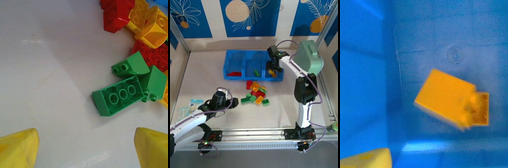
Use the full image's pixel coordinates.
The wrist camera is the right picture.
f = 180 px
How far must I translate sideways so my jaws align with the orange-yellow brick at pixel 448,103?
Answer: left: 3 millimetres
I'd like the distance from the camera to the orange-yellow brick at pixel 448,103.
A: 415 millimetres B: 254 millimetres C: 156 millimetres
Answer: C: 156 millimetres
